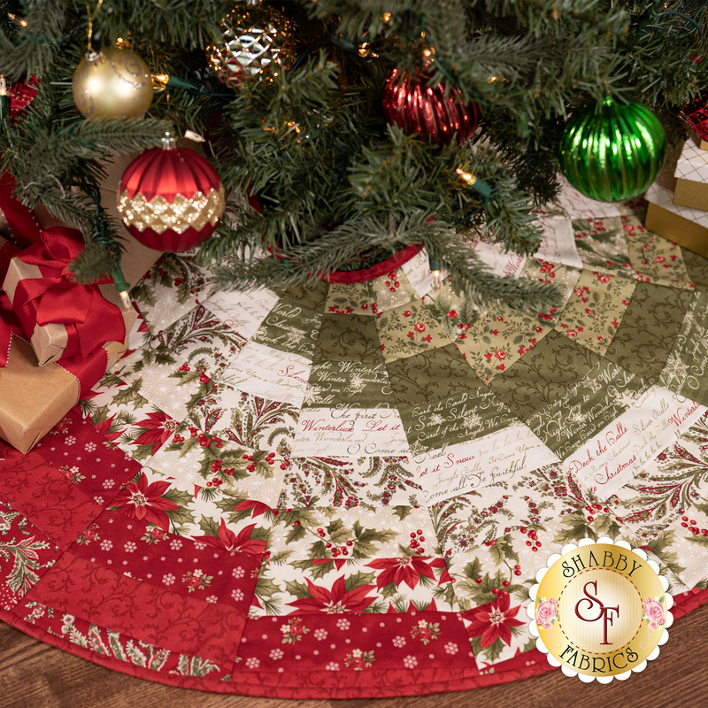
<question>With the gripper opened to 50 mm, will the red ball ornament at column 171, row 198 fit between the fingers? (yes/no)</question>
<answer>no</answer>
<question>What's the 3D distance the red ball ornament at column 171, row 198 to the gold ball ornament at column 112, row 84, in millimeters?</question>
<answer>114</answer>
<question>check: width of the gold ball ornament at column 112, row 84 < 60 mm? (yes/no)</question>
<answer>no</answer>
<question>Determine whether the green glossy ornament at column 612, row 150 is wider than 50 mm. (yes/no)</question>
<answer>yes</answer>
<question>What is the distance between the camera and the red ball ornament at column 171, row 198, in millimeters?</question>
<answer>861</answer>
